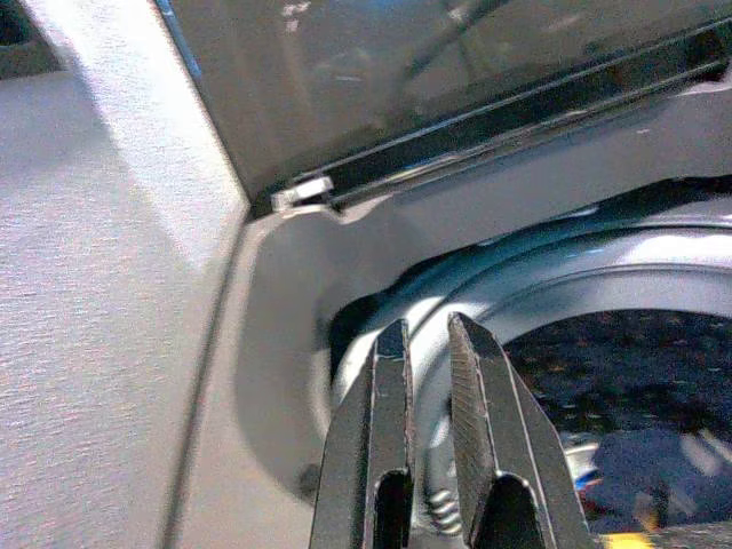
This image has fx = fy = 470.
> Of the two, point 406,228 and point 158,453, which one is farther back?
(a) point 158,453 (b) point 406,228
(b) point 406,228
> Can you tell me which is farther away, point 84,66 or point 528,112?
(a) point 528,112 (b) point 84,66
(b) point 84,66
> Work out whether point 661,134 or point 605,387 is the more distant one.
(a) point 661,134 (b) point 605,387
(b) point 605,387
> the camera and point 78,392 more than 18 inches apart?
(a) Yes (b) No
(b) No
